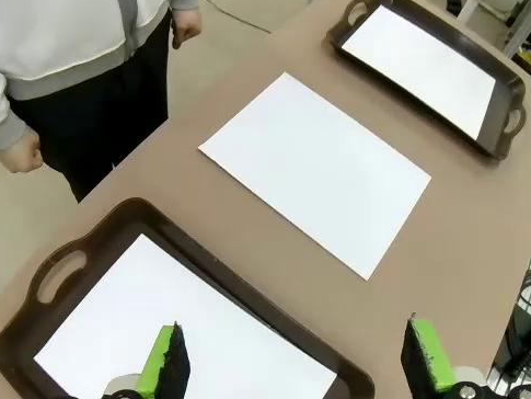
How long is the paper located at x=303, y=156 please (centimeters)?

29.3 cm.

